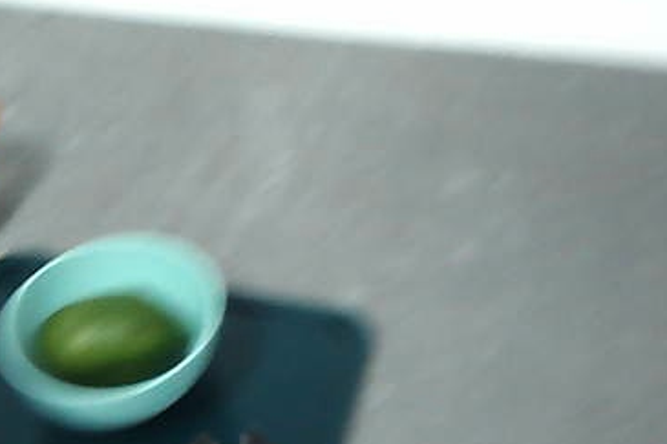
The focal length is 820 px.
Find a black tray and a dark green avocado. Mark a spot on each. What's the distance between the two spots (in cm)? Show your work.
Black tray: at (284, 377), depth ≈ 48.6 cm
Dark green avocado: at (105, 338), depth ≈ 46.3 cm
Difference across the image ≈ 10.5 cm
Depth difference = 48.6 − 46.3 = 2.3 cm
Straight-line distance = √(difference across the image² + depth difference²) = √(10.5² + 2.3²) = 10.7 cm
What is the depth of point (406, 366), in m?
0.490
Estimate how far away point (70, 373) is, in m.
0.463
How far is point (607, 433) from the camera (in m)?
0.445
